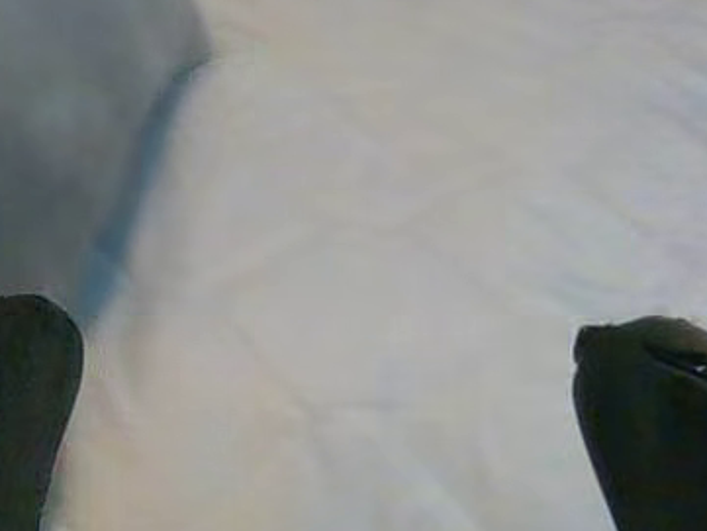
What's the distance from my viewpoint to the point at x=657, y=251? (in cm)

44.8cm.

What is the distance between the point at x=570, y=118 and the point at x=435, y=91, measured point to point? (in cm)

9.1cm.

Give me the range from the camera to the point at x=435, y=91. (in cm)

56.7cm.

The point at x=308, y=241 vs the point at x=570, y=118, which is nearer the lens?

The point at x=308, y=241.

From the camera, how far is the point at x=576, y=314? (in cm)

41.1cm.

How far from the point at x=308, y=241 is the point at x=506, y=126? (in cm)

17.2cm.

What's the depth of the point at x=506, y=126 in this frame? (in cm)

53.4cm.

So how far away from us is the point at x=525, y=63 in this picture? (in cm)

59.6cm.

